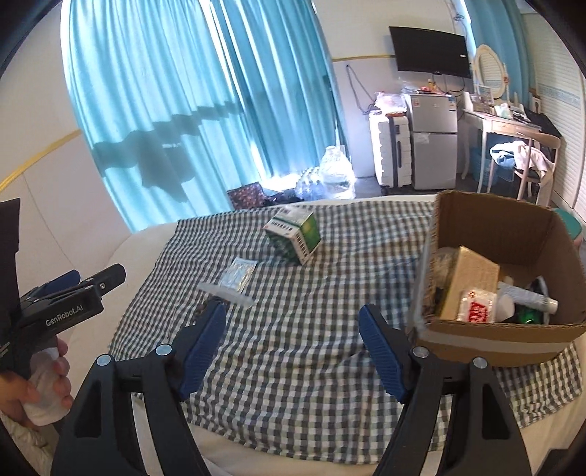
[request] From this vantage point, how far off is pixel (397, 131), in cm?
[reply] 138 centimeters
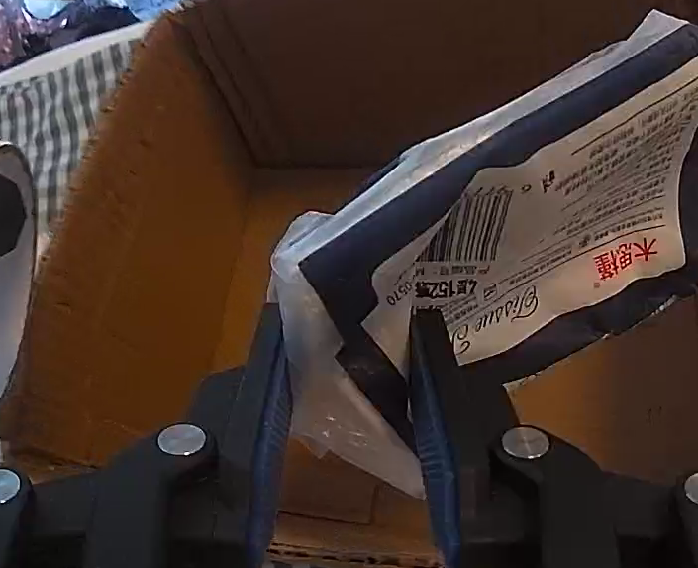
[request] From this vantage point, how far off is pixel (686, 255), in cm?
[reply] 13 centimeters
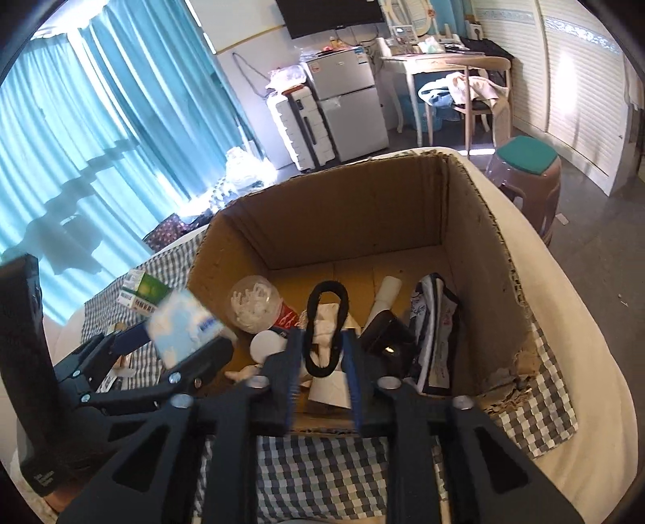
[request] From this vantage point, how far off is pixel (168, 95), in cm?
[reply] 132 centimeters
